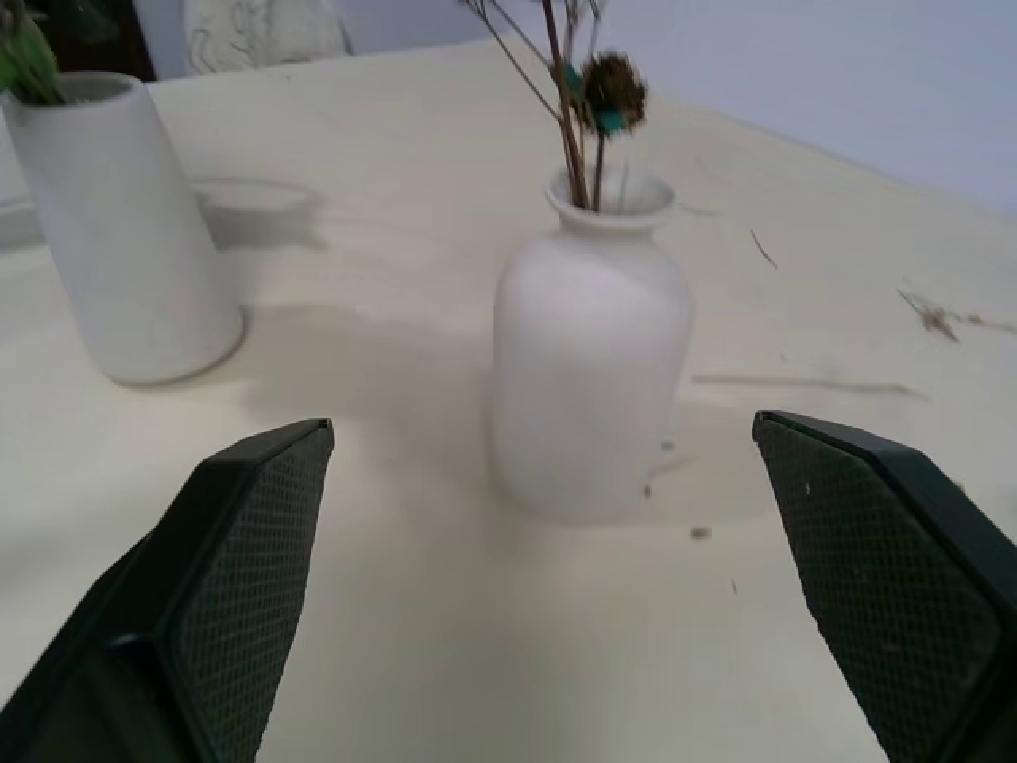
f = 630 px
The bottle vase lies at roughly 23.1 cm from the camera.
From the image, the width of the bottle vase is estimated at 7.5 cm.
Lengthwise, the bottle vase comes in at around 13.8 cm.
